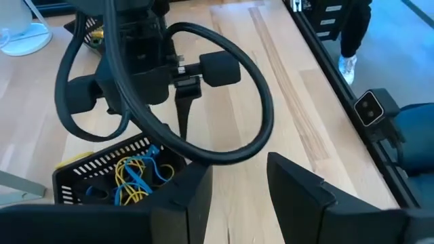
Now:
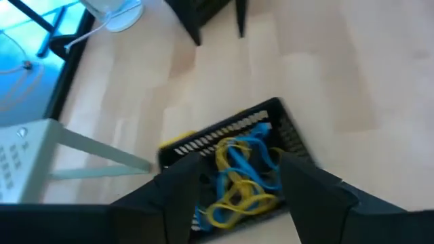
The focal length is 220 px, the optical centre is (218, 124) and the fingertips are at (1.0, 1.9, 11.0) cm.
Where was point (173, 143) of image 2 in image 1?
[71, 163]
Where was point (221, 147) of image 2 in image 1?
[119, 166]
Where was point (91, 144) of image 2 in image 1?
out of view
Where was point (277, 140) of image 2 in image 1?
[168, 158]
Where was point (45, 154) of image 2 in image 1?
out of view
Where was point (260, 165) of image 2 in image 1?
[151, 179]
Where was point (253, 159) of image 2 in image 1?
[146, 175]
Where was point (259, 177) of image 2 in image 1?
[150, 189]
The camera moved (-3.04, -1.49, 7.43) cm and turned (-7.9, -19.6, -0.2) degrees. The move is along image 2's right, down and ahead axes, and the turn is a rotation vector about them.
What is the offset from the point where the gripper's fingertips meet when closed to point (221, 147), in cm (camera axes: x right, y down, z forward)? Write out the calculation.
In image 1: (119, 166)
Lens distortion: small
Corrected for the turn = (119, 166) rotated by (7.9, 19.6, 0.2) degrees = (201, 133)
Disparity in x = 201 - 221 = -20 px
Pixels from centre = 201 - 218 = -17 px
Depth = (focal length × move right - pixels from centre × move ahead) / disparity = (220 × (-3.04) - (-17) × 7.43) / (-20) = (-668.8 - (-126.31)) / (-20) = -542.49 / (-20) = 27.1 cm
Right of the camera = (x - centre x) × depth / focal length = (221 - 218) × 27.1 / 220 = 0.4 cm
Down from the camera = (y - centre y) × depth / focal length = (147 - 124) × 27.1 / 220 = 2.8 cm
From the fingertips = (right, down, depth) - fingertips = (0.4, 2.8, 27.1) - (1.0, 1.9, 11.0) = (-0.6, 0.9, 16.1) cm
Would the fingertips close on that exact spot? no
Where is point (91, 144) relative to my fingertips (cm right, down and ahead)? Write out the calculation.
In image 1: out of view, so can't triangulate
Estimated depth ≈ 22.5 cm
Right of the camera ≈ -13.2 cm
Down from the camera ≈ 2.1 cm
From the fingertips = (right, down, depth) - fingertips = (-13.2, 2.1, 22.5) - (1.0, 1.9, 11.0) = (-14.2, 0.2, 11.5) cm
Would the fingertips close on that exact spot? no
